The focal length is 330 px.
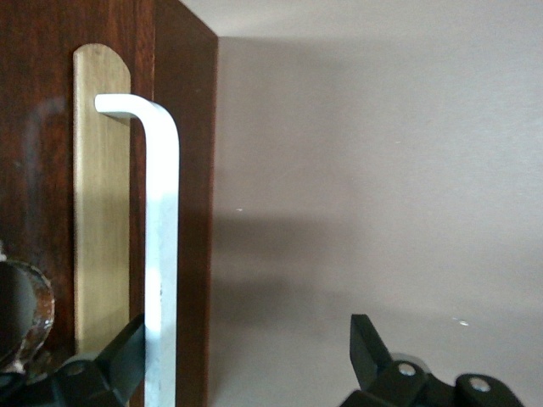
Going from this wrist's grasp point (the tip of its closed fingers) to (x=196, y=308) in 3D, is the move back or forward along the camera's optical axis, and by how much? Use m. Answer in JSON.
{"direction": "forward", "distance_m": 0.100}

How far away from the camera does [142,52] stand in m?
0.16

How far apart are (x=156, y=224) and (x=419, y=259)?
0.19 m

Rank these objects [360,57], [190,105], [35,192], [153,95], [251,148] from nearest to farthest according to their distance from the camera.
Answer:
[35,192]
[153,95]
[190,105]
[360,57]
[251,148]

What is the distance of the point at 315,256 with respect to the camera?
0.27 m

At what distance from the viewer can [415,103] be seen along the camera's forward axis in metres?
0.24

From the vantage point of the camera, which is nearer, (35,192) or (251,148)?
(35,192)

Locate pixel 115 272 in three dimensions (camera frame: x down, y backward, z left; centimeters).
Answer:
(3.0, -14.8, 7.2)

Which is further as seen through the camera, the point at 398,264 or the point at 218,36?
the point at 218,36

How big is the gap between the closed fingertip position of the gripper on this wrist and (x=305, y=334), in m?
0.12

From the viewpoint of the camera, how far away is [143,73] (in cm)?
15.9

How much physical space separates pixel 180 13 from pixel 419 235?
21.6cm

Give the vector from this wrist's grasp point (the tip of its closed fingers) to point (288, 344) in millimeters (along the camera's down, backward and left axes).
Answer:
(55, -114, -22)

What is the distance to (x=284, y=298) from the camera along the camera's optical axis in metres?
0.28

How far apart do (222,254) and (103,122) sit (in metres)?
0.18

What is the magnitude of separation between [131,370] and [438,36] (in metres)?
0.27

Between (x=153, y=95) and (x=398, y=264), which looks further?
(x=398, y=264)

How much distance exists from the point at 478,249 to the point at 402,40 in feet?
0.52

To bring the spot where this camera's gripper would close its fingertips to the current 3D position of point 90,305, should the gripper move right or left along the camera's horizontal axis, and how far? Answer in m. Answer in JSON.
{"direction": "left", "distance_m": 0.066}

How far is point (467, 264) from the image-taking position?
23.2 cm

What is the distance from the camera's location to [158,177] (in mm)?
125

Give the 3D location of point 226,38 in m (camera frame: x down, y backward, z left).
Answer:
(-0.145, -0.280, 0.041)

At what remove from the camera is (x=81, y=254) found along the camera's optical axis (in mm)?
132

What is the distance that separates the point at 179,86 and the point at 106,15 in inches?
2.47

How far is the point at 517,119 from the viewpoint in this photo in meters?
0.22

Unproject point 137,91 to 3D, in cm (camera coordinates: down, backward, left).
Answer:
(-5.5, -15.7, 6.6)

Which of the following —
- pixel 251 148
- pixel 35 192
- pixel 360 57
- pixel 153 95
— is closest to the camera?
pixel 35 192
